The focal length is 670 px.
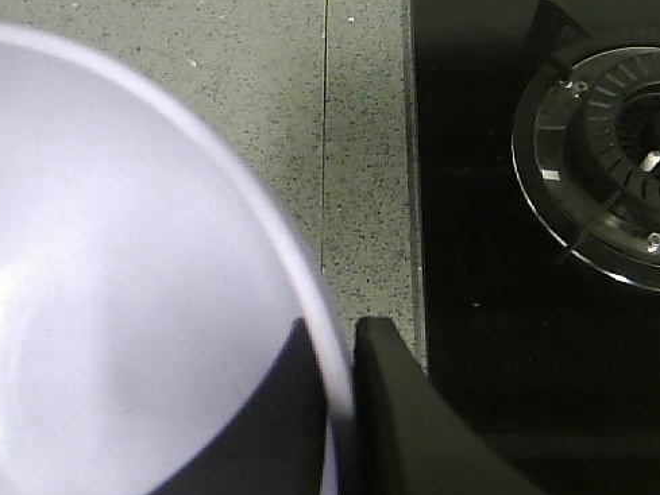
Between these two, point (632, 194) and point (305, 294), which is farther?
point (632, 194)

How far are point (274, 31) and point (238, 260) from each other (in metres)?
0.355

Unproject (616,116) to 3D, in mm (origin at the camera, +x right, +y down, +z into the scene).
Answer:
(167, -76, 385)

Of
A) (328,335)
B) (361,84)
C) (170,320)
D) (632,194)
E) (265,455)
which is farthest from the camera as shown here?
(361,84)

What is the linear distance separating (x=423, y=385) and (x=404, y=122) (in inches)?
13.80

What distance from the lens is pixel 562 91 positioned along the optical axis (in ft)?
1.364

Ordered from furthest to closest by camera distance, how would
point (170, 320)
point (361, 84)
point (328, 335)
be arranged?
point (361, 84), point (170, 320), point (328, 335)

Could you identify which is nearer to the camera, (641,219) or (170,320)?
(170,320)

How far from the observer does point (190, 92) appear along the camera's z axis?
44.6cm

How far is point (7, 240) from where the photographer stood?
0.159 metres

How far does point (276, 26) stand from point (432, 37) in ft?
0.361

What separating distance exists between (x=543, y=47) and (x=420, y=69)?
80 millimetres

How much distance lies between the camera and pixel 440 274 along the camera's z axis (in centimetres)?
38.5

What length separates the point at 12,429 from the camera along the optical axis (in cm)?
16.0

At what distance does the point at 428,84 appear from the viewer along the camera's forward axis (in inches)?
17.09

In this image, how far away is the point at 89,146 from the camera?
0.142 meters

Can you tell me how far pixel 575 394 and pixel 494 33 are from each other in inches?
9.51

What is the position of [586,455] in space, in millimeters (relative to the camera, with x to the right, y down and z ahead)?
(130, 105, 347)

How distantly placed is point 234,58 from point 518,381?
0.277 meters

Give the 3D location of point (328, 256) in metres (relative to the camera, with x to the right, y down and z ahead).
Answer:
(-0.001, 0.006, 0.396)

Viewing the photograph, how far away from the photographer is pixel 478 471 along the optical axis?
7.4 cm

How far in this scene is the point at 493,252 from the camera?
0.388m

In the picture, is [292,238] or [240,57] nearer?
[292,238]
